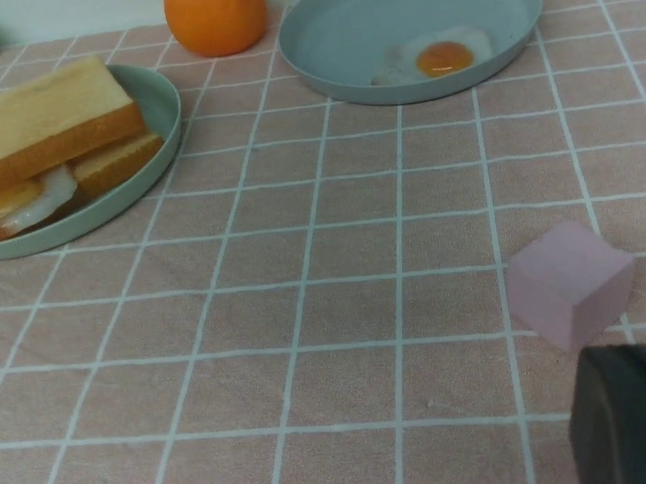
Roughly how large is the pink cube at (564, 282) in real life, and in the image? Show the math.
Real size ≈ 5.2 cm
Endpoints: (516, 254), (620, 316)
Apparent size = √((620 - 516)² + (316 - 254)²) = 121 px
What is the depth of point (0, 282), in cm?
36.0
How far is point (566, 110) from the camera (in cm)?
38.2
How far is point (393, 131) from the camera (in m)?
0.40
